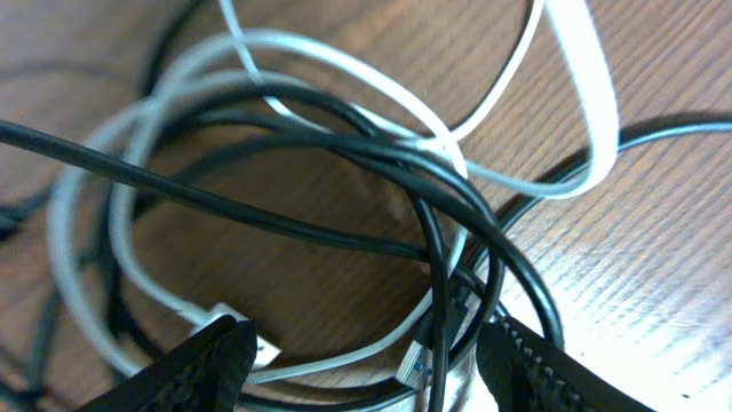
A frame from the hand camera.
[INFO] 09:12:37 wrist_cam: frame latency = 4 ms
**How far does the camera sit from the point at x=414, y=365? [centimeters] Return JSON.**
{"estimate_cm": 11.6}

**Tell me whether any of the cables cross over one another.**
Yes, several of the cables cross over one another.

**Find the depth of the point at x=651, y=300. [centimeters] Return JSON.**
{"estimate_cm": 12.3}

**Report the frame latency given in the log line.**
4 ms

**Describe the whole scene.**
A loose tangle of black and white cables lies on a brown wood-grain surface. Two dark gripper fingertips reach in from the bottom edge, and the left side of the photo is blurry.

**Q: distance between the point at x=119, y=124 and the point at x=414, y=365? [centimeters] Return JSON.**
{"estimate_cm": 13.0}

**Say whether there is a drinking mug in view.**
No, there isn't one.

